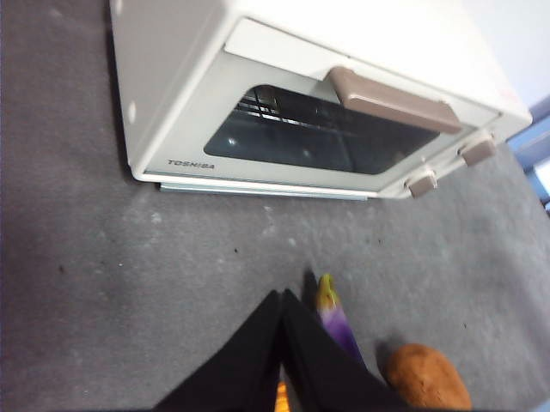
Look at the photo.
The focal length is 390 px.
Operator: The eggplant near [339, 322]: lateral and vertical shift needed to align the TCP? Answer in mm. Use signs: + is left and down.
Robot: (-52, +152)
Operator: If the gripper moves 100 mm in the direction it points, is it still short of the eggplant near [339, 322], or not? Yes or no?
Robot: yes
